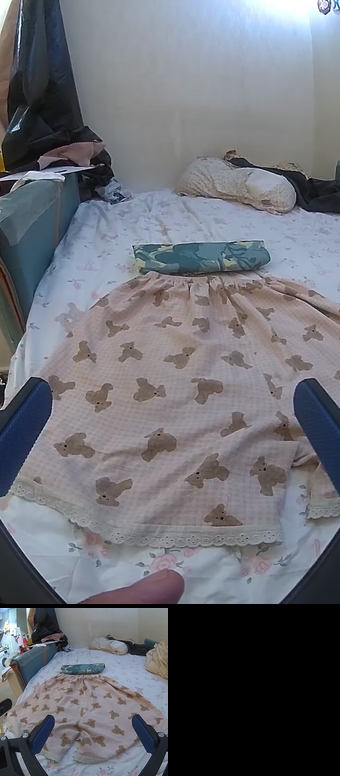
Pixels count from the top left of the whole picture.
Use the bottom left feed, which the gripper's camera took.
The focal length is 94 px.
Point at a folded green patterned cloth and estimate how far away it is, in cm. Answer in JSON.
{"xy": [82, 669], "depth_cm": 61.5}
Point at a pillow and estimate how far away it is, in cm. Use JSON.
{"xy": [109, 646], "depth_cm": 110.4}
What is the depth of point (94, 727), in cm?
30.7
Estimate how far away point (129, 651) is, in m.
1.10
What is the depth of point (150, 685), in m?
0.50
